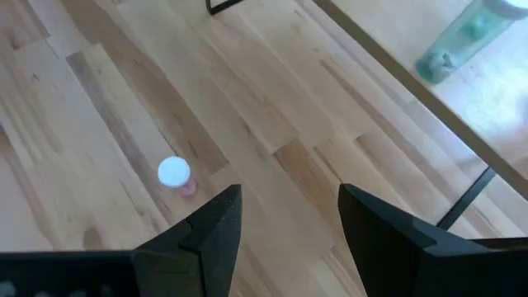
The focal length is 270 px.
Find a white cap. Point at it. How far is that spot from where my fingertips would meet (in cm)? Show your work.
Where the fingertips would meet: pixel (295, 194), depth ~ 10.9 cm
White cap: pixel (173, 169), depth ~ 22.8 cm
Forward = object depth - fingertip depth = 22.8 - 10.9 = 11.9 cm
Right of the fingertips ~ -9.3 cm
Down from the fingertips ~ -0.1 cm
Total distance = sqrt(forward**2 + right**2 + down**2) = sqrt(11.9**2 + (-9.3)**2 + (-0.1)**2) = 15.1 cm
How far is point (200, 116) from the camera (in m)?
0.315
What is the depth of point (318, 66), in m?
0.360
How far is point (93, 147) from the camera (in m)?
0.288
